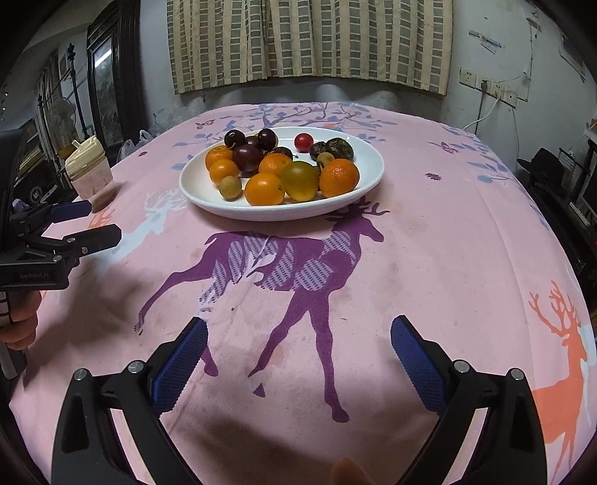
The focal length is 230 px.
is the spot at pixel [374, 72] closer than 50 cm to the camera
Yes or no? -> no
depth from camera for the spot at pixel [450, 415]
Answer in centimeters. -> 4.3 cm
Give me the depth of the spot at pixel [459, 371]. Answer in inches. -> 2.4 in
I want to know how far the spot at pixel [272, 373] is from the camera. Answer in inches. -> 5.0 in
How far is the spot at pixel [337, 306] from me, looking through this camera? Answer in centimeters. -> 15.8 cm
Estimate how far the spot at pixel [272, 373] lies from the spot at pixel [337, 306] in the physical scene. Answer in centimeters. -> 6.4 cm
